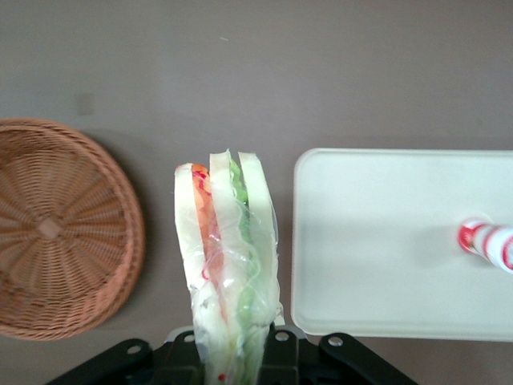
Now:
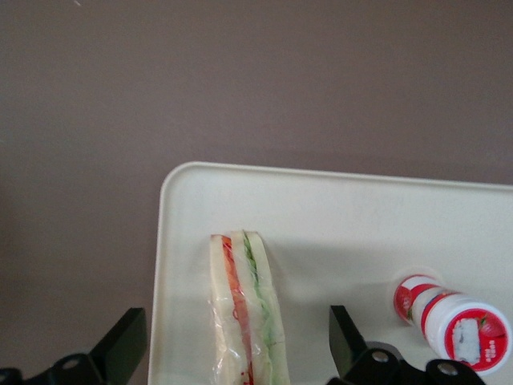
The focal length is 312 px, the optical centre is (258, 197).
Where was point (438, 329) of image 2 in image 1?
[496, 250]
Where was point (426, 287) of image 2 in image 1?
[481, 226]
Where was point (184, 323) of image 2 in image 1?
[312, 259]
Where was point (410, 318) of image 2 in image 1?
[472, 247]
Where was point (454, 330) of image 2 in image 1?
[506, 250]
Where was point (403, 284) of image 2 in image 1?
[464, 224]
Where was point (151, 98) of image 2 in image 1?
[282, 104]
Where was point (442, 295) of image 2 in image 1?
[496, 227]
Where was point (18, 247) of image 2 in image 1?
hidden
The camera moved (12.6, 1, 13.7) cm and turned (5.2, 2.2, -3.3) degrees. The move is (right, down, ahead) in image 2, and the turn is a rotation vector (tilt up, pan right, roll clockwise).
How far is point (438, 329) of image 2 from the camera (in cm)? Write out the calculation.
Same point in image 1: (496, 250)
Lens distortion: small
With the camera's turn undone = (496, 250) rotated by (-5.2, -2.2, 3.3) degrees = (478, 291)
Disparity in x = 478 - 438 = 40 px
Pixels from centre = 478 - 258 = 220 px
Depth = (focal length · move right - pixels from centre · move ahead) / disparity = (312 · 12.6 - 220 · 13.7) / 40 = (3931.2 - 3014) / 40 = 917.2 / 40 = 22.9 cm
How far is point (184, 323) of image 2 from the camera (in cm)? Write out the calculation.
Same point in image 1: (312, 259)
Lens distortion: small
With the camera's turn undone = (312, 259) rotated by (-5.2, -2.2, 3.3) degrees = (296, 291)
Disparity in x = 296 - 184 = 112 px
Pixels from centre = 296 - 258 = 38 px
Depth = (focal length · move right - pixels from centre · move ahead) / disparity = (312 · 12.6 - 38 · 13.7) / 112 = (3931.2 - 520.6) / 112 = 3410.6 / 112 = 30.5 cm
